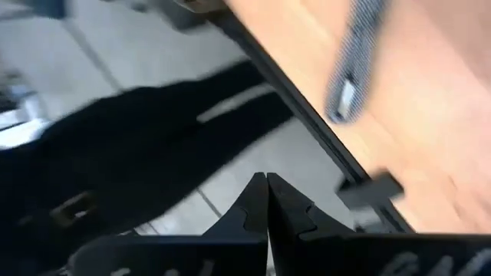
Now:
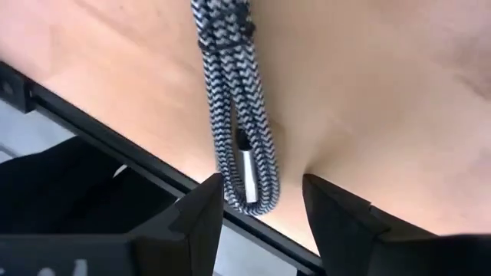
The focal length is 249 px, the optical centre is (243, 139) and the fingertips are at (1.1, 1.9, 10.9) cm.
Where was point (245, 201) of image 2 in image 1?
[341, 118]
